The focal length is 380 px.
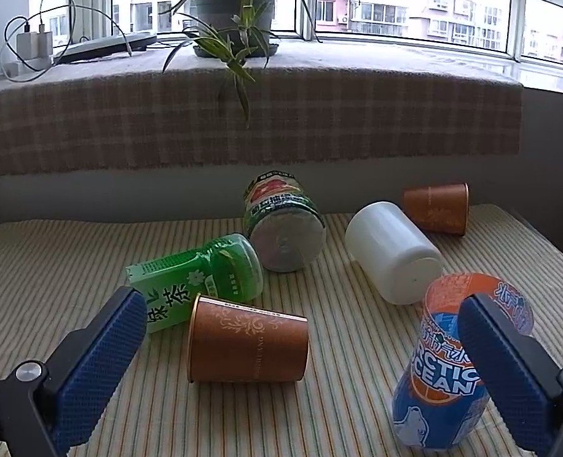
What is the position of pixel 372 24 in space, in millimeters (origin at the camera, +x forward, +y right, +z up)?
(1190, 324, 727)

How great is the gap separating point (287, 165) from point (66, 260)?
329 mm

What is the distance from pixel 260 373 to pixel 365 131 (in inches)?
15.18

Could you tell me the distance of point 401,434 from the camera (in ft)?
0.740

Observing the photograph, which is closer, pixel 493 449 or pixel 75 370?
pixel 75 370

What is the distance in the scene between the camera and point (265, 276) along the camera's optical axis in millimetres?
412

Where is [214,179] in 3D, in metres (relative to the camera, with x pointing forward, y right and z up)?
(0.532, -0.096, 0.069)

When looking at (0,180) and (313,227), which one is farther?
(0,180)

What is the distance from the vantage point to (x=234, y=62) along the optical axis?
0.407m

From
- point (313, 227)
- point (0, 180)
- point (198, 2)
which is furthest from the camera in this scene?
point (198, 2)

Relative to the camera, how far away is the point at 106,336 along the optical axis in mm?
80

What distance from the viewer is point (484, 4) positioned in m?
1.179

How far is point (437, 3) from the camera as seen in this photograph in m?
1.169

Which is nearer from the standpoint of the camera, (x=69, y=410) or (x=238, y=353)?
(x=69, y=410)

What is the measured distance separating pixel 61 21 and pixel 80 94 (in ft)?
2.478

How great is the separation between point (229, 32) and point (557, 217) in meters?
0.777

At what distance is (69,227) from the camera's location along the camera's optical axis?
478 millimetres

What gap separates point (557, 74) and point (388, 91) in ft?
4.707

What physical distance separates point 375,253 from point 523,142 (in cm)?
44.6

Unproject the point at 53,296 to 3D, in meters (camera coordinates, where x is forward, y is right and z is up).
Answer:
(0.354, -0.248, -0.080)

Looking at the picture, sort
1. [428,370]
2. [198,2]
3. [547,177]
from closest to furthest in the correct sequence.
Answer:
[428,370] → [198,2] → [547,177]

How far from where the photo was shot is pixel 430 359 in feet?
0.623

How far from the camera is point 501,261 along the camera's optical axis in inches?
16.72
